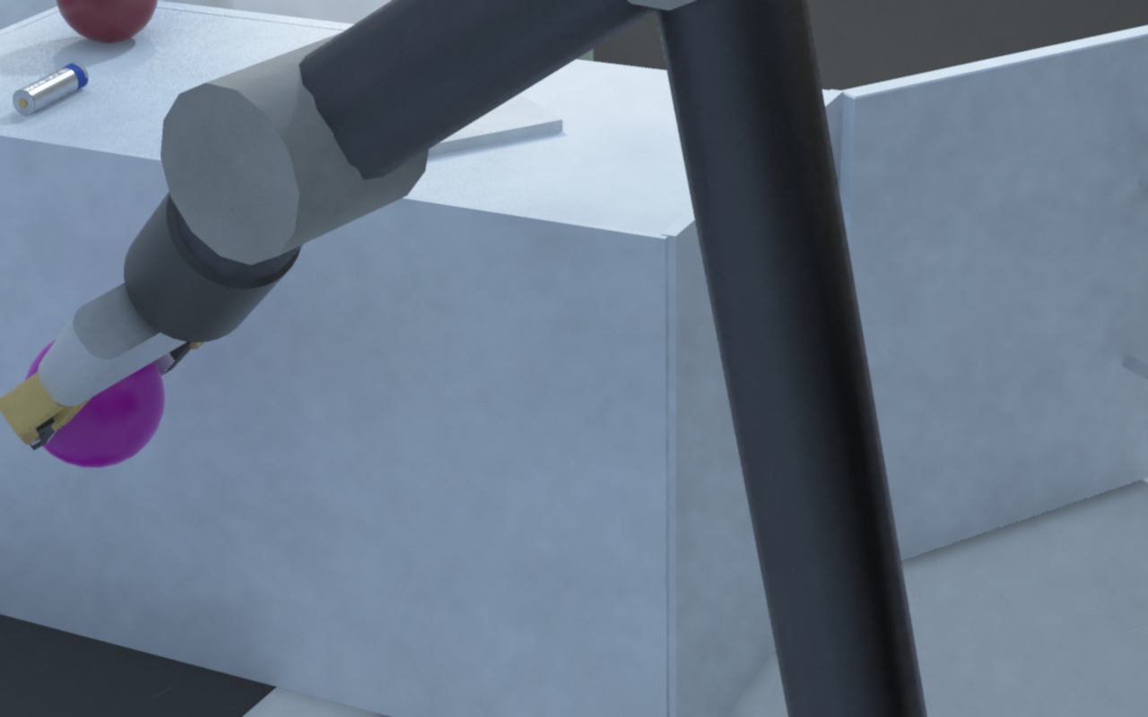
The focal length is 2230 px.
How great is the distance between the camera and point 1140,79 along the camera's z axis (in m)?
1.257

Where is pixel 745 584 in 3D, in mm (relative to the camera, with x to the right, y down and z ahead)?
(89, 117, 1153)

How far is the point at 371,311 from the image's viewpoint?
1.068m

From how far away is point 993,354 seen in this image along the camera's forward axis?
1276mm

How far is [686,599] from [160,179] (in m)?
0.328

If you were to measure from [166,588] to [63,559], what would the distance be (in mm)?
68

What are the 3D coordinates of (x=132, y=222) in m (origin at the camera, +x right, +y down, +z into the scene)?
(-0.220, -0.068, 1.112)

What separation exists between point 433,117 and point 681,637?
1.241 feet

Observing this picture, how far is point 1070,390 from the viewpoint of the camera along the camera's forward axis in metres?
1.320

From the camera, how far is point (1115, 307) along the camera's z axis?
51.74 inches

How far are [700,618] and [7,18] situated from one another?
382.3 centimetres

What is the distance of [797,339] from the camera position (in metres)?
0.779

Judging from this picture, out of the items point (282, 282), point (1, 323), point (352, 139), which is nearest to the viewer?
point (352, 139)

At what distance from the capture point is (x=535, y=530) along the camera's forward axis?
1076 millimetres

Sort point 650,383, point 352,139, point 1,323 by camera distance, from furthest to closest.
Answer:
point 1,323, point 650,383, point 352,139

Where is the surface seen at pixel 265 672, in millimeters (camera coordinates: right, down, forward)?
(-166, 169, 1194)

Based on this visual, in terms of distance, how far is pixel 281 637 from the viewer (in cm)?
117.9

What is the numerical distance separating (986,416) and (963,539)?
0.272 ft

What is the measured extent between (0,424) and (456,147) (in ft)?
1.025

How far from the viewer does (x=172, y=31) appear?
4.233 feet

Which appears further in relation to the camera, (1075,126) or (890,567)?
(1075,126)

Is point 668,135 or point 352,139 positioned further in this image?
point 668,135
